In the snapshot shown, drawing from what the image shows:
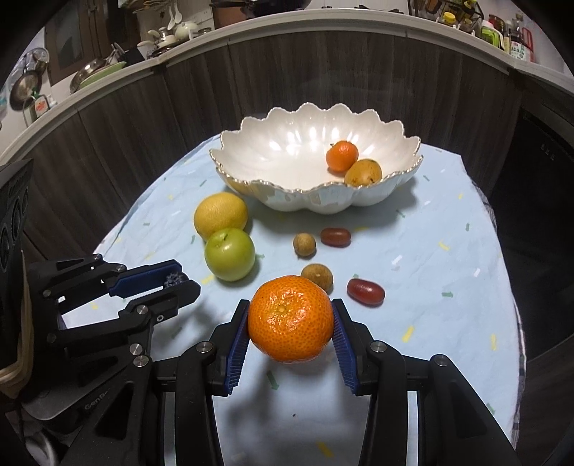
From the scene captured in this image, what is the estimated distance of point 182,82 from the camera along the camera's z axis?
0.66 meters

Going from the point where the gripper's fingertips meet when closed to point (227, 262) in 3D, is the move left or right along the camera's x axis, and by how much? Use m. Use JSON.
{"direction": "left", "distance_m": 0.053}

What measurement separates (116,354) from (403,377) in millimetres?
121

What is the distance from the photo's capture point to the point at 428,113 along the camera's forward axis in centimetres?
49.9

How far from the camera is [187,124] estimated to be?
0.84 metres

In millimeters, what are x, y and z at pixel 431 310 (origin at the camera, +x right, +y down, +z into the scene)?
(123, 56, 161)

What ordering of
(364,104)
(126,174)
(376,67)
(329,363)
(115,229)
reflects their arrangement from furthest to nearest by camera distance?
(126,174), (364,104), (376,67), (115,229), (329,363)

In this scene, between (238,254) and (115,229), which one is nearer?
(238,254)

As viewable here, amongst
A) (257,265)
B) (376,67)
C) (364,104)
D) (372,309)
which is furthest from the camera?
(364,104)

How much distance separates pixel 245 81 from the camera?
622mm

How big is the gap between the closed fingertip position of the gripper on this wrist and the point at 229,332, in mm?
49

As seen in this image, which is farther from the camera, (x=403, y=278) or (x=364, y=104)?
(x=364, y=104)

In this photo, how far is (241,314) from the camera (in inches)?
4.07

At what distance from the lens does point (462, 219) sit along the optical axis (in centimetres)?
21.9

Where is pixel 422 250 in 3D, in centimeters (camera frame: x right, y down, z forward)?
(13.8, 0.3, 20.3)

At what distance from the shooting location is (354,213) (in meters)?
0.25

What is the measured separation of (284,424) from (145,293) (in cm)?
16.6

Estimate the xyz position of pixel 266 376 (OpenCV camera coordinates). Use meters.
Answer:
(-0.018, 0.096, 0.146)

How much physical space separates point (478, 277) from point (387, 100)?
61.5 cm

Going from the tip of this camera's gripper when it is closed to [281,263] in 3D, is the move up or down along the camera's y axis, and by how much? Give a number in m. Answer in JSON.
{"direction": "up", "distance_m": 0.021}

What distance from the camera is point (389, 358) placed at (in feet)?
0.22

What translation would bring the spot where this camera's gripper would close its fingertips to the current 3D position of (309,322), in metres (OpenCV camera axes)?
(0.007, -0.004, -0.036)

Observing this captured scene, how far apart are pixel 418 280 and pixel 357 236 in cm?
8.0

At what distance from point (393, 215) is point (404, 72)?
1.822 ft

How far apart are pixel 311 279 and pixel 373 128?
0.29 meters

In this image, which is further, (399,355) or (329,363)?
(329,363)

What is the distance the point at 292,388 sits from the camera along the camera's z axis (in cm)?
13.8
